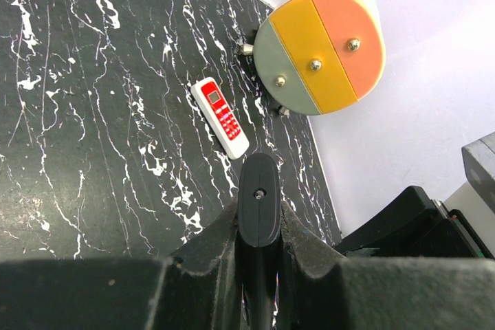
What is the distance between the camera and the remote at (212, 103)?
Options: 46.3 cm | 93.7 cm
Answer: 46.3 cm
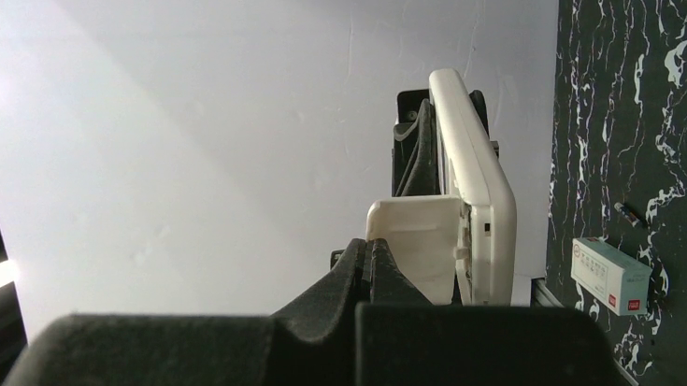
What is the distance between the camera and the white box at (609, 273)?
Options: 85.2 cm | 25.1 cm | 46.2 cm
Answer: 46.2 cm
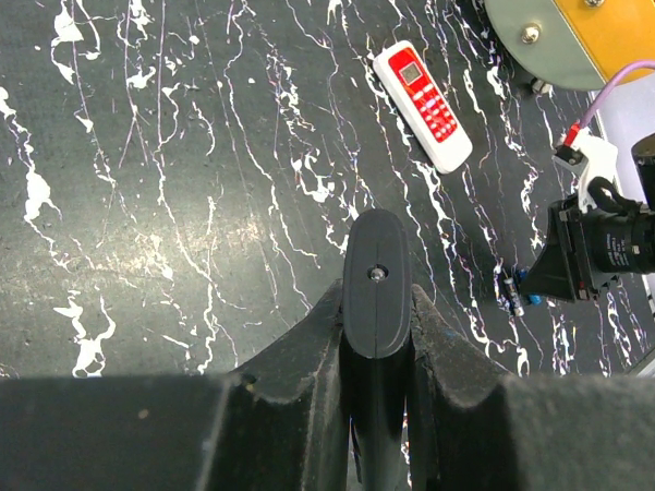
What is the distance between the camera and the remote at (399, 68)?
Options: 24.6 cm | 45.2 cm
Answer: 45.2 cm
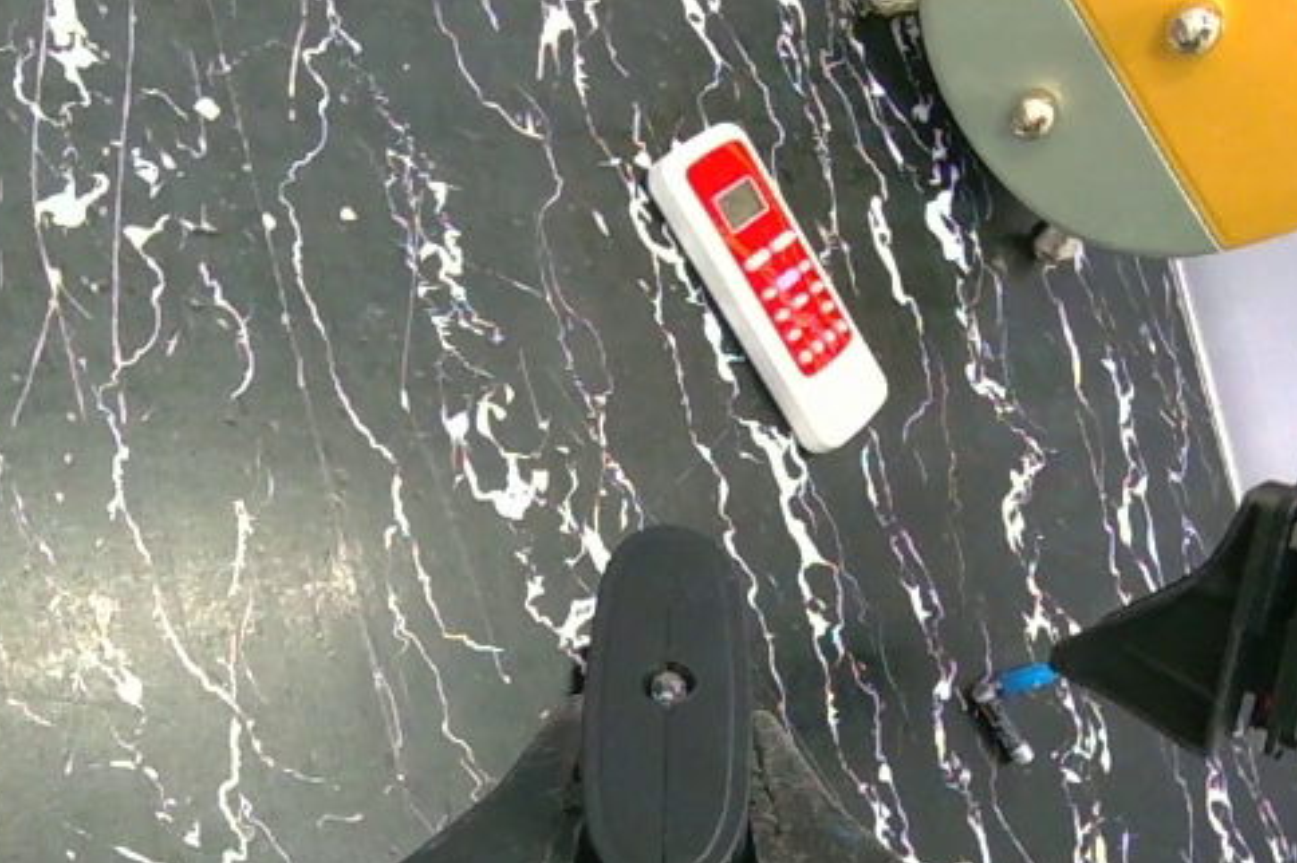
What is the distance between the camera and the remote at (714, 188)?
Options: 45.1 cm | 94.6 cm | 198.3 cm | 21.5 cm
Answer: 45.1 cm
